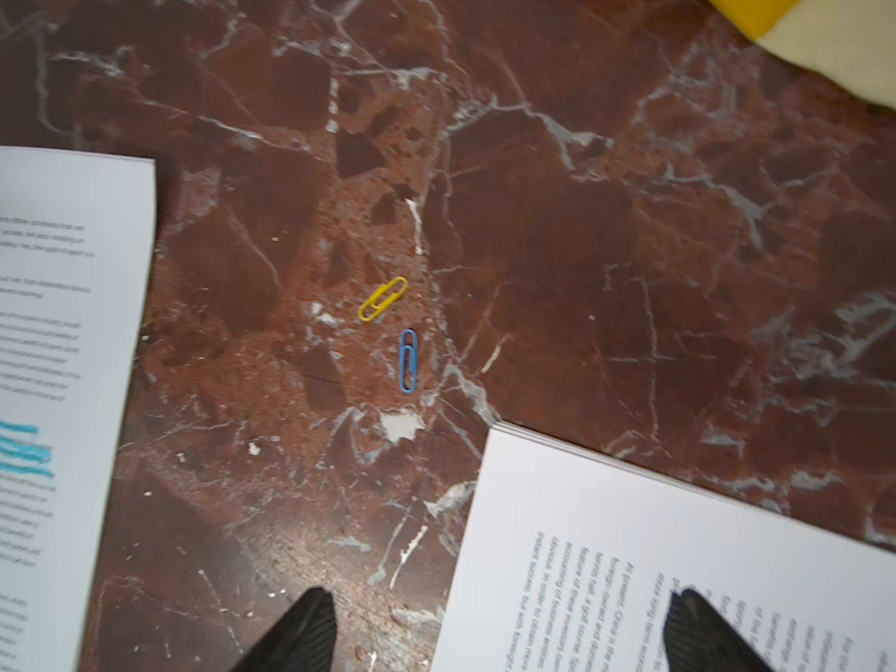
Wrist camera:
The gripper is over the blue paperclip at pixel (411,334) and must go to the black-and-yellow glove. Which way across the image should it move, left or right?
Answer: right
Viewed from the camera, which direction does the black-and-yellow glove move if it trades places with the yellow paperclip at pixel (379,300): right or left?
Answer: left
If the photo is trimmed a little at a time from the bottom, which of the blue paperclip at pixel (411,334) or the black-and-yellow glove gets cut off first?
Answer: the blue paperclip
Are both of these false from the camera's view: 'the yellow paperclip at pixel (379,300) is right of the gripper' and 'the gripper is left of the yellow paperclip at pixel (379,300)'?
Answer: yes
